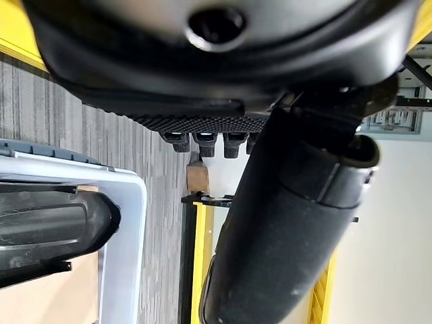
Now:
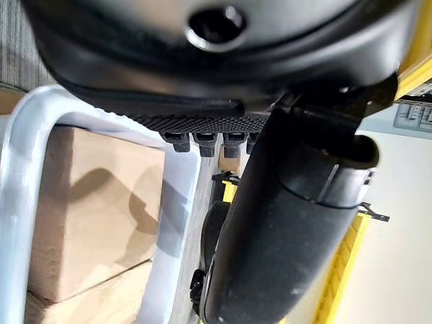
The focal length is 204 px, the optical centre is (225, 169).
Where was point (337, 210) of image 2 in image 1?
on the gripper
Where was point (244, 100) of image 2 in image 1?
on the gripper
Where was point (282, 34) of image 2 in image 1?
on the gripper
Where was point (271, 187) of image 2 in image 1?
on the gripper
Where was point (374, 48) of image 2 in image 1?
on the gripper
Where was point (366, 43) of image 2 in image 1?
on the gripper
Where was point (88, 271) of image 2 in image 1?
out of view
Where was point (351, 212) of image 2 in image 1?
on the gripper
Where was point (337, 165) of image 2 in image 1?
on the gripper
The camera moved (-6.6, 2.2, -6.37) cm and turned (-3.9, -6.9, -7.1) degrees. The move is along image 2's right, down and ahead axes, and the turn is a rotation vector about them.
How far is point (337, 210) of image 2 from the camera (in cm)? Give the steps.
Match in image 1: it moves with the camera, so can't triangulate
Estimated depth ≈ 5.9 cm
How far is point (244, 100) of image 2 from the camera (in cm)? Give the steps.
Match in image 1: it moves with the camera, so can't triangulate
Estimated depth ≈ 6.2 cm
